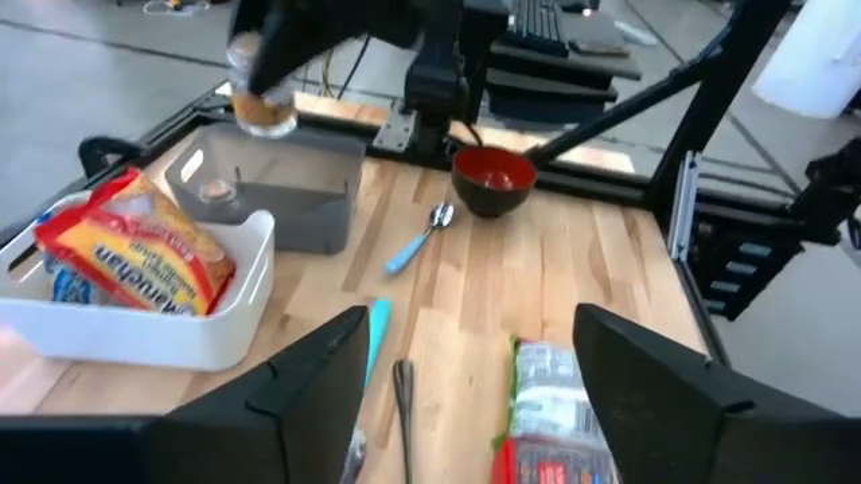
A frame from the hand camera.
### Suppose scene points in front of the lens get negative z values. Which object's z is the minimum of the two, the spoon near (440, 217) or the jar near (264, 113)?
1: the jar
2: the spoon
2: the spoon

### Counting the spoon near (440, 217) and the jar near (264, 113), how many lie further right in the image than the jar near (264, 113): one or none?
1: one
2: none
1: one

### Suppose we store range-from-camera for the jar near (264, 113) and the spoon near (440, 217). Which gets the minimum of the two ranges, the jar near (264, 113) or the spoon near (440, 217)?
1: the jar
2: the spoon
1: the jar

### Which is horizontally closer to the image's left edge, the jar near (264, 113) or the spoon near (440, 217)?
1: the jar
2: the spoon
1: the jar

